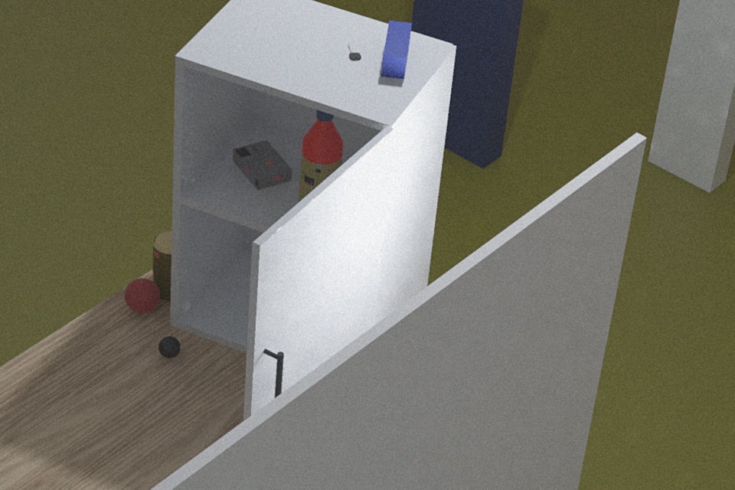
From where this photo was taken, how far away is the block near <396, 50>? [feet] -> 11.3
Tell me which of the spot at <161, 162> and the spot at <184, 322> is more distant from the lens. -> spot at <161, 162>
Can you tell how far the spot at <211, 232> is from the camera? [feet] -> 12.6
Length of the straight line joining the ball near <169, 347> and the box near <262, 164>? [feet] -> 1.2
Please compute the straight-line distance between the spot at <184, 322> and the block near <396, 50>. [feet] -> 2.3
